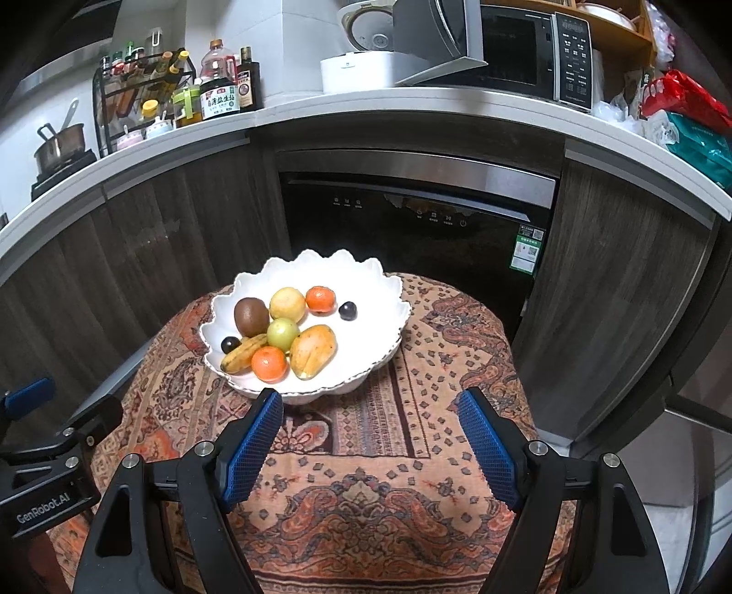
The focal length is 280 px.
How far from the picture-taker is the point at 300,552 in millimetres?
187

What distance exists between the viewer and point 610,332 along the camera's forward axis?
39.7 cm

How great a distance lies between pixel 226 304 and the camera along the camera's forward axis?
1.293 feet

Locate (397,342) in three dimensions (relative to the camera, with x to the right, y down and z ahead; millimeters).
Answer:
(30, 30, 300)

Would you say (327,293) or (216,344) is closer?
(216,344)

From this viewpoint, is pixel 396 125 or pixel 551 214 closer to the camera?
pixel 551 214

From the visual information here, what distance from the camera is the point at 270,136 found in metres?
0.543

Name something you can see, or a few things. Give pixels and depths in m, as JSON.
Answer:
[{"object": "kiwi", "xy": [250, 316], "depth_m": 0.376}, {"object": "patterned cloth", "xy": [389, 457], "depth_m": 0.269}, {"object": "white scalloped bowl", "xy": [366, 297], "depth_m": 0.434}, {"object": "mango", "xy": [314, 351], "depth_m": 0.342}]

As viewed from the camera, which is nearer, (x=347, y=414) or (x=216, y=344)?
(x=347, y=414)

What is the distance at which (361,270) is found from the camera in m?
0.448

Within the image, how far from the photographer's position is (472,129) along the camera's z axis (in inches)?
13.69

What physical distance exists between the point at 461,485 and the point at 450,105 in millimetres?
487

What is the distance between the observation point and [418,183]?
0.461 meters

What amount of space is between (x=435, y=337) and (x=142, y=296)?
568 mm

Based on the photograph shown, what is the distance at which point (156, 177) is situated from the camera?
14.90 inches

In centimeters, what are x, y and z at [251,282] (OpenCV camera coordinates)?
(-19.4, -5.3, 43.5)

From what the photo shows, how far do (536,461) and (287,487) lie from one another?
0.260m

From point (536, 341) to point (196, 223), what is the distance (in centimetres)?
76.4
